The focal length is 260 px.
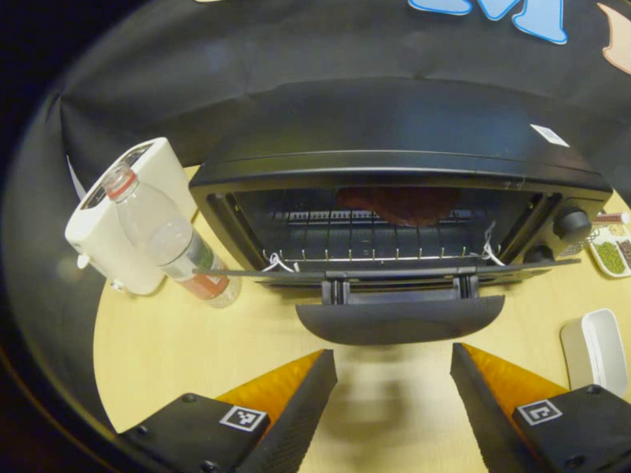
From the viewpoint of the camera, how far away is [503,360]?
94 millimetres

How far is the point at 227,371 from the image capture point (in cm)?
24.3

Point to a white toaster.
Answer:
[119,215]

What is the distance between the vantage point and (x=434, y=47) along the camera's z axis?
325 mm

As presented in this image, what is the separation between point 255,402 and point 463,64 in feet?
2.011

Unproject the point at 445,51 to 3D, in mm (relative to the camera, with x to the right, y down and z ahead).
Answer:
(212, -414, 326)

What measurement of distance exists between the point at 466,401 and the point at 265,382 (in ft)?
0.336

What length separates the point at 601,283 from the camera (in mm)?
188

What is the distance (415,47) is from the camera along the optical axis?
334 millimetres

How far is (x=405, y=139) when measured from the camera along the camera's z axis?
154mm

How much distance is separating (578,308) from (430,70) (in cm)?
53.7

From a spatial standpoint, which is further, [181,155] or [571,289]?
[181,155]

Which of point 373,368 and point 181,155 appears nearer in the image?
point 373,368

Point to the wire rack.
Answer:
(373,244)

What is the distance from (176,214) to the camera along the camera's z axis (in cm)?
23.6

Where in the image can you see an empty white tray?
(595,341)

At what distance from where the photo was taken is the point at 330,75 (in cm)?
41.5

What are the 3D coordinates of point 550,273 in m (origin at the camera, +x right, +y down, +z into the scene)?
(0.302, 0.057, 0.229)

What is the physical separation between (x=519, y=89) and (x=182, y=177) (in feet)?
2.336

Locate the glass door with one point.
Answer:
(397,272)

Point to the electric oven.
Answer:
[397,186]

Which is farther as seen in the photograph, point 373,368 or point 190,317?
point 190,317

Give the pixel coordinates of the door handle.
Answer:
(400, 318)
